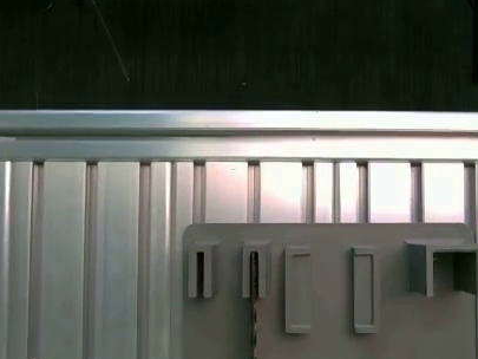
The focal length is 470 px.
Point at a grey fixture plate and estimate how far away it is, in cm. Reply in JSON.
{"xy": [344, 330], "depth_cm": 33.0}
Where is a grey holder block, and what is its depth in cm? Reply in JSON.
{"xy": [453, 267], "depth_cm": 33.4}
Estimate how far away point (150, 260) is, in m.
0.339
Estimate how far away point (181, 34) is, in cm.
115.0
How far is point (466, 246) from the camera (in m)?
0.298
